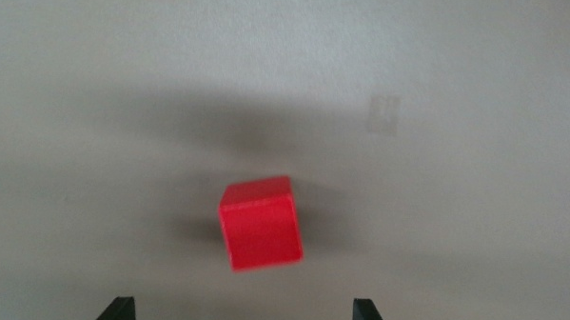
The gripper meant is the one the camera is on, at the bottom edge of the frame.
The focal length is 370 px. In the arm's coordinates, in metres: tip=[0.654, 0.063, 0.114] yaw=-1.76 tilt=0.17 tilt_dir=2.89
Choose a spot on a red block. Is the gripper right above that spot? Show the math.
Red block: pixel (258, 215)
Where the gripper would land: (253, 238)
Gap right in the image ≈ 0.003 m
Gap up in the image ≈ 0.015 m
Image right, in the arm's axes = (cos(yaw), sin(yaw)) = (cos(-1.76), sin(-1.76)) = (-0.188, -0.982)
Image up, in the arm's axes = (-sin(yaw), cos(yaw)) = (0.982, -0.188)
Move = gap right × image right + gap up × image up = 0.003 × (-0.188, -0.982) + 0.015 × (0.982, -0.188) = (0.014, -0.006) m
Goal = tip + move = (0.654, 0.063) + (0.014, -0.006) = (0.668, 0.057) m
Distance to move = √(0.014² + (-0.006)²) = 0.015 m
Lined up (within 0.02 m)? 0.015 < 0.02, so yes
